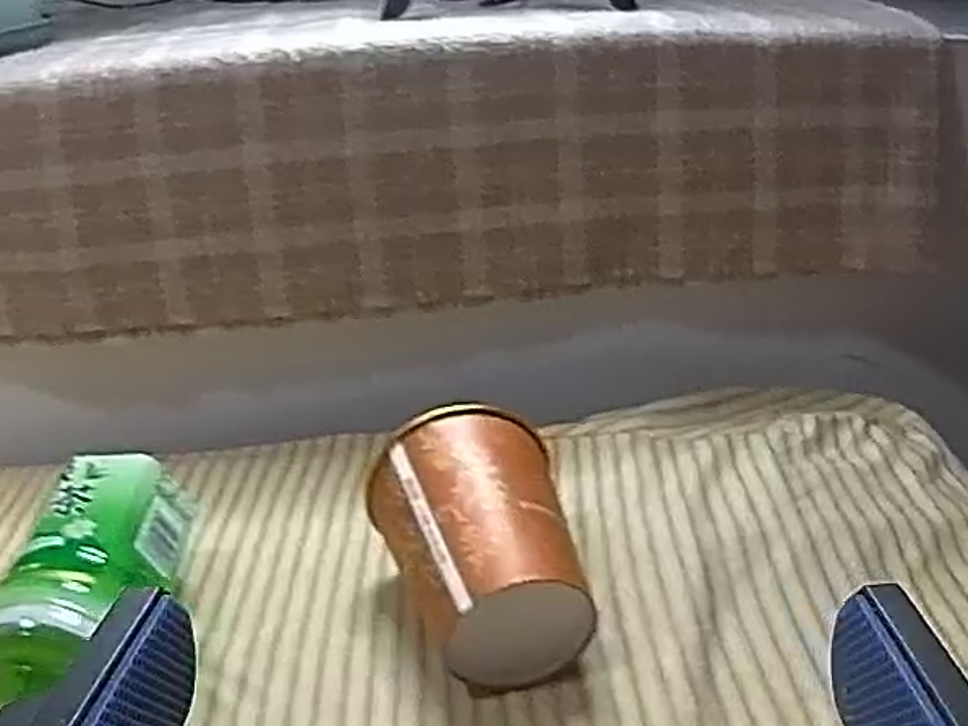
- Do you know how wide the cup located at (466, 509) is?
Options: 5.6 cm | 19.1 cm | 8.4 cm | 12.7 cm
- 5.6 cm
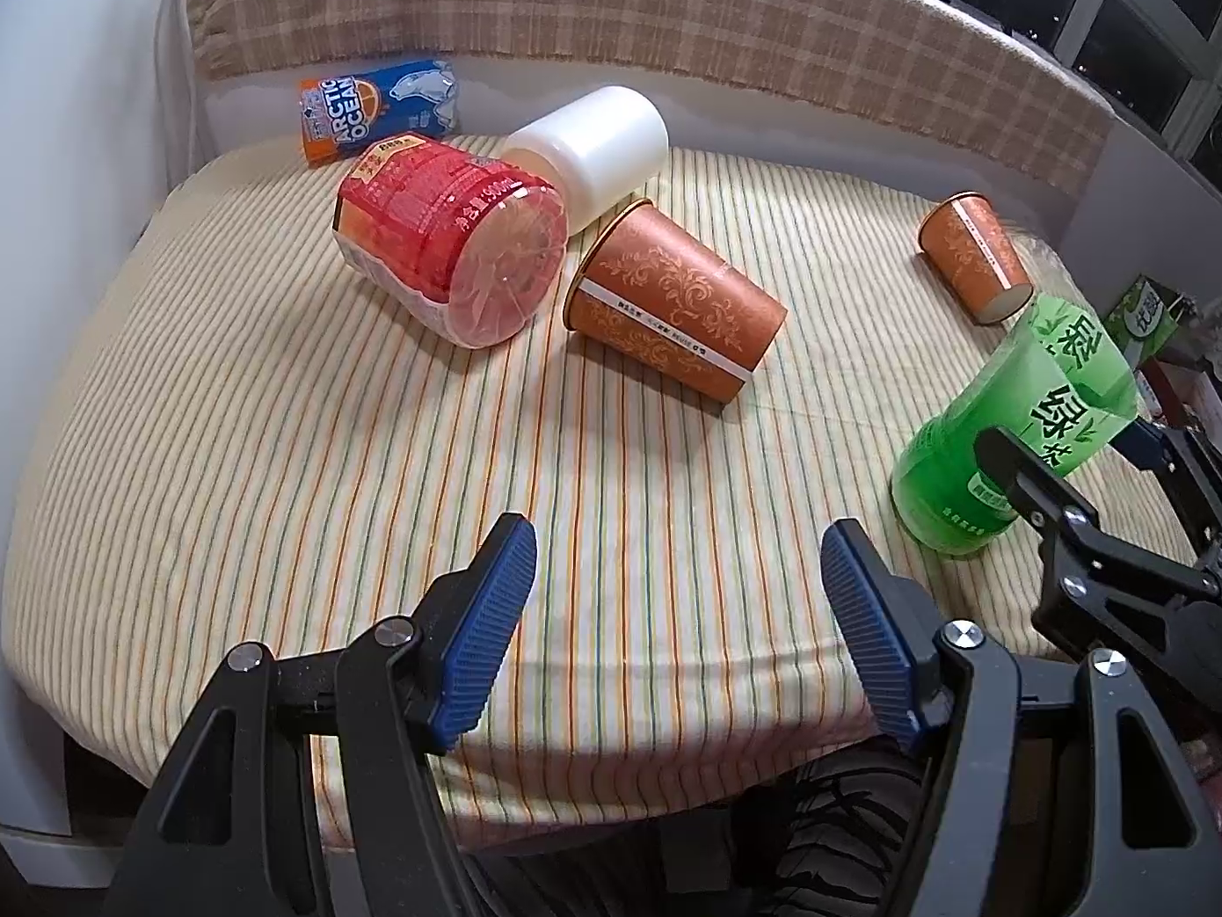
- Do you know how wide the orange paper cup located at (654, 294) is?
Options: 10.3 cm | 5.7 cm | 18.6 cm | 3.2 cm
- 5.7 cm
